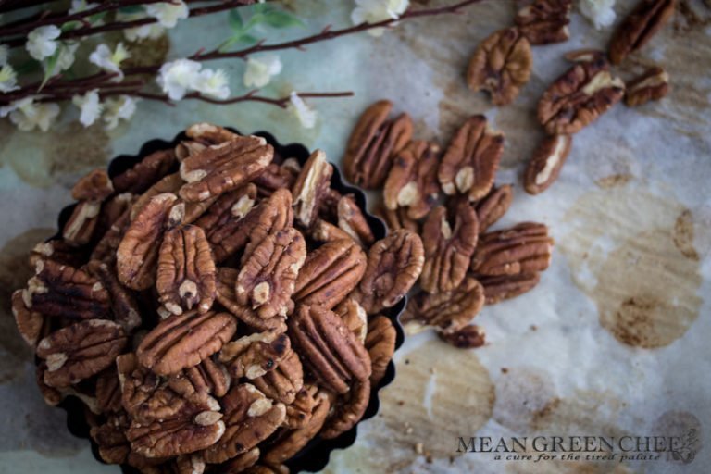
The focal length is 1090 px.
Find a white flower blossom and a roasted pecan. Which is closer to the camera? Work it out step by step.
White flower blossom: pixel (178, 77), depth ≈ 42.8 cm
Roasted pecan: pixel (184, 341), depth ≈ 37.3 cm
Compare the depths: 37.3 < 42.8
Answer: roasted pecan
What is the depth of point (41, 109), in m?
0.450
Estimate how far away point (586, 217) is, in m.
0.457
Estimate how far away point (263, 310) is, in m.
0.375
